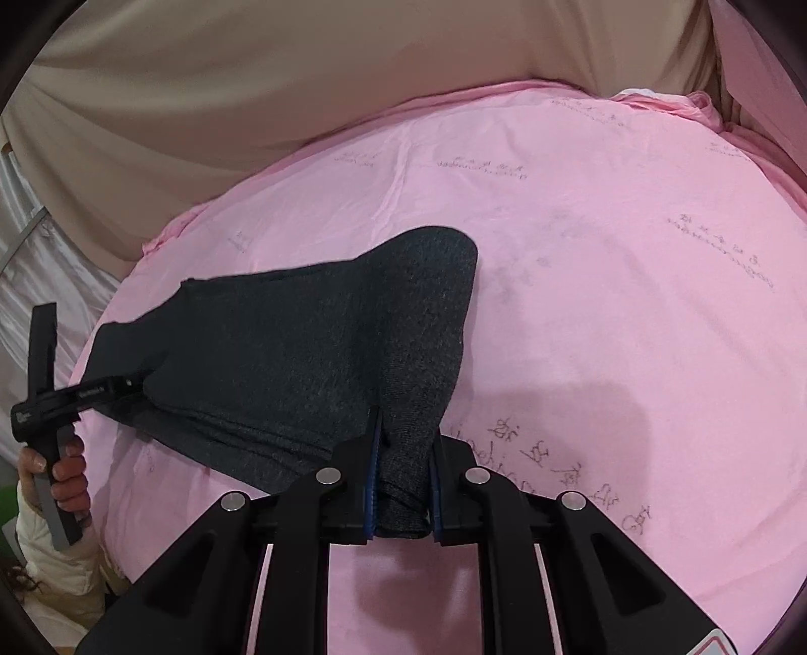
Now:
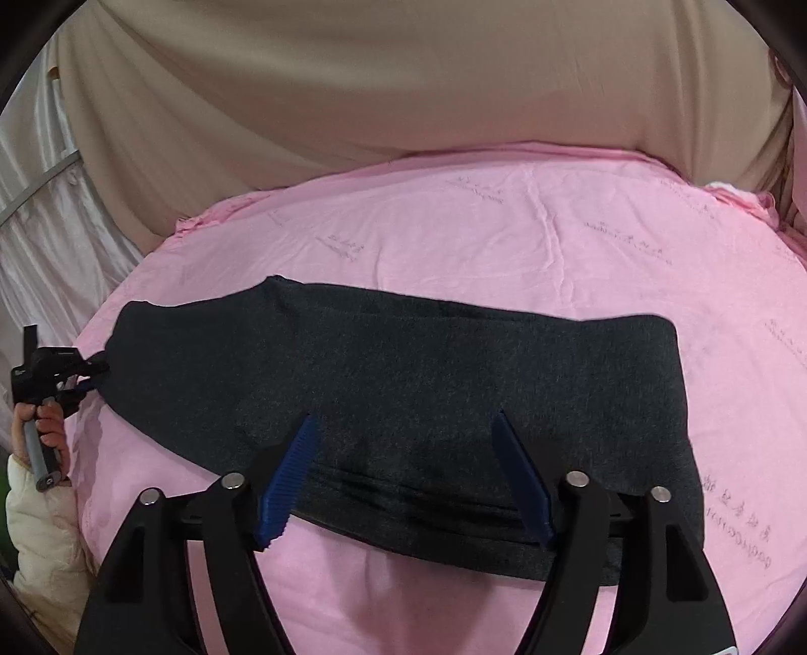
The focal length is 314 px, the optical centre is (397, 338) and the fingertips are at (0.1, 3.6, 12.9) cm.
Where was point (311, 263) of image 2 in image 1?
[218, 261]
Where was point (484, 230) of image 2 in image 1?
[344, 197]
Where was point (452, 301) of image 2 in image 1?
[281, 269]
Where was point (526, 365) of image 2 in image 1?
[304, 308]
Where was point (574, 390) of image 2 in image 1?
[335, 319]
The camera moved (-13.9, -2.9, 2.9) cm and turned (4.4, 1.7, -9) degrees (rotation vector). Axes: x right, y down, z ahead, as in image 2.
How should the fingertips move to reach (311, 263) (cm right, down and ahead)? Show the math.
Same point in image 1: (218, 261)
Lens distortion: too large to triangulate
Estimated depth ≈ 34.2 cm
Right of the camera ≈ -9.8 cm
Down from the camera ≈ -8.6 cm
Offset = (right, down, depth) − fingertips = (-9.8, -8.6, 34.2) − (0.1, 3.6, 12.9) = (-9.9, -12.2, 21.3) cm
Between the fingers? no
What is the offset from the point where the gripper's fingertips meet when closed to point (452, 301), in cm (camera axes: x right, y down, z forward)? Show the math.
Same point in image 1: (281, 269)
Lens distortion: small
With the camera's turn undone = (281, 269) rotated by (-4.4, -1.7, 9) degrees = (283, 275)
Disparity in x = 283 − 452 = -169 px
Pixels from centre = 283 − 397 = -114 px
Depth = (focal length × move right − pixels from centre × move ahead) / disparity = (314 × (-13.9) − (-114) × 2.9) / (-169) = (-4364.6 − (-330.6)) / (-169) = -4034 / (-169) = 23.9 cm
Right of the camera = (x − centre x) × depth / focal length = (452 − 397) × 23.9 / 314 = 4.2 cm
Down from the camera = (y − centre y) × depth / focal length = (301 − 338) × 23.9 / 314 = -2.8 cm
Offset = (right, down, depth) − fingertips = (4.2, -2.8, 23.9) − (0.1, 3.6, 12.9) = (4.1, -6.4, 11.0) cm
Between the fingers? no
